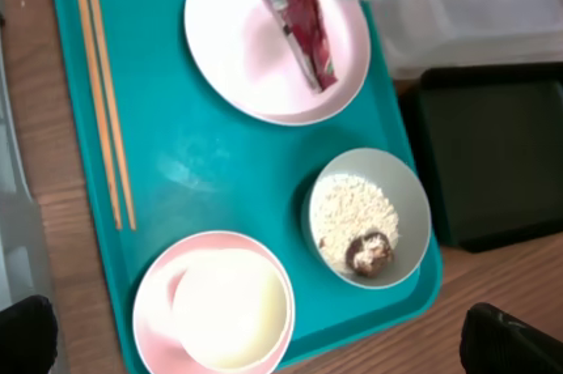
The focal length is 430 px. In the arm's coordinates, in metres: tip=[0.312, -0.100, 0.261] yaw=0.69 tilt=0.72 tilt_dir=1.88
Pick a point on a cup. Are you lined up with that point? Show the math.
Cup: at (227, 310)
Spot straight below the gripper: (160, 276)
Error right in the picture ≈ 0.055 m
Error up in the picture ≈ -0.027 m
Picture right, in the arm's axes = (cos(yaw), sin(yaw)) = (cos(0.69), sin(0.69)) = (0.771, 0.637)
Picture up, in the arm's axes = (-sin(yaw), cos(yaw)) = (-0.637, 0.771)
Move = error right · picture right + error up · picture up = 0.055 · (0.771, 0.637) + (-0.027) · (-0.637, 0.771) = (0.060, 0.014) m
Target = tip + move = (0.312, -0.100) + (0.060, 0.014) = (0.372, -0.086) m
Distance to move = √(0.060² + 0.014²) = 0.062 m
Lined up (within 0.02 m)? 0.062 ≥ 0.02, so no
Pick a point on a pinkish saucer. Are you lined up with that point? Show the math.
Pinkish saucer: at (155, 334)
Spot straight below the gripper: (160, 276)
Error right in the picture ≈ -0.001 m
Error up in the picture ≈ -0.042 m
Picture right, in the arm's axes = (cos(yaw), sin(yaw)) = (cos(0.69), sin(0.69)) = (0.771, 0.637)
Picture up, in the arm's axes = (-sin(yaw), cos(yaw)) = (-0.637, 0.771)
Move = error right · picture right + error up · picture up = -0.001 · (0.771, 0.637) + (-0.042) · (-0.637, 0.771) = (0.026, -0.033) m
Target = tip + move = (0.312, -0.100) + (0.026, -0.033) = (0.338, -0.133) m
Distance to move = √(0.026² + (-0.033)²) = 0.042 m
Lined up (within 0.02 m)? 0.042 ≥ 0.02, so no
